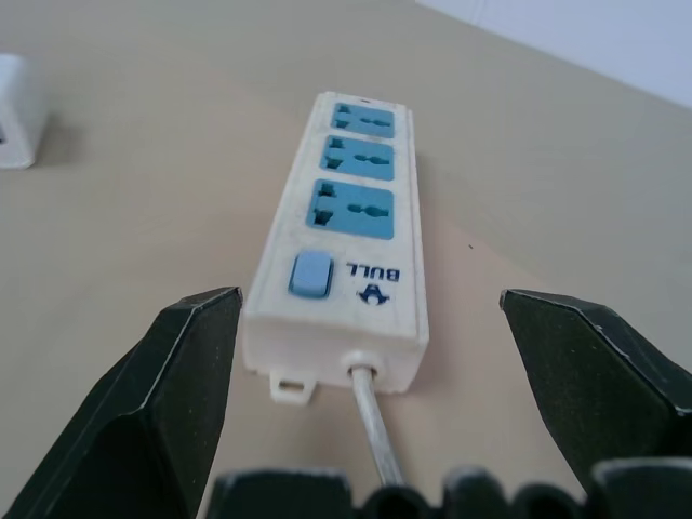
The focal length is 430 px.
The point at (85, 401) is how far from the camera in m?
0.060m.
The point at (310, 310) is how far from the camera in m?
0.129m.
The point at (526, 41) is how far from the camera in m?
0.488m.
